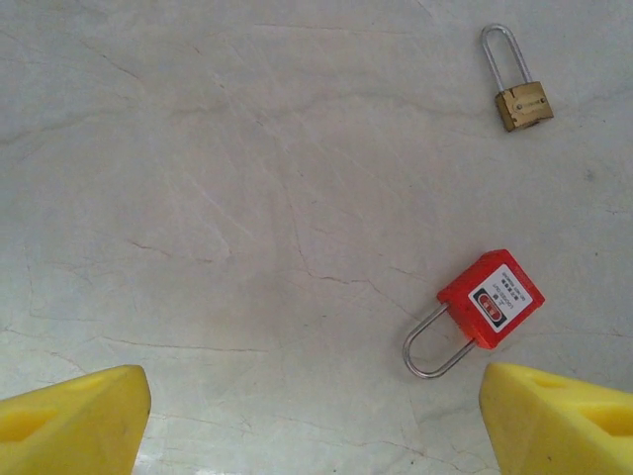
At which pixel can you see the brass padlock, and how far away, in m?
[523,104], 0.244 m

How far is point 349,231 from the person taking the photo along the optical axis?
0.23 m

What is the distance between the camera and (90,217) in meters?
0.22

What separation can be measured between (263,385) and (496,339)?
0.13 meters

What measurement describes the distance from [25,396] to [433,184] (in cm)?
22.4

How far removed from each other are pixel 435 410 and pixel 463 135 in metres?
0.17

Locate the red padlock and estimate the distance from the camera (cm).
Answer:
[492,300], 21.7 cm

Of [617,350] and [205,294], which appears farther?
[617,350]

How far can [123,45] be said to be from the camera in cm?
23.2

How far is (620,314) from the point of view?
0.810ft

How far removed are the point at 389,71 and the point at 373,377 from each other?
0.625ft

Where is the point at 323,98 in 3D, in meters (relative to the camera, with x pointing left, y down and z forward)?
(-0.008, -0.088, 0.242)

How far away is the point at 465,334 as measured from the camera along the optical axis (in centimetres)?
23.3

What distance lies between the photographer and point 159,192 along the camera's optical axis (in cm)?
22.3

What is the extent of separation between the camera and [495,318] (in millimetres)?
216

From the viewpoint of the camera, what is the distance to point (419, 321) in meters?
0.23

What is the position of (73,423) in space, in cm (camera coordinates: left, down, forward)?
(4.0, 3.1, 6.5)

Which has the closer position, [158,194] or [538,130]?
[158,194]

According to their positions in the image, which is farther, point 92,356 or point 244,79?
point 244,79
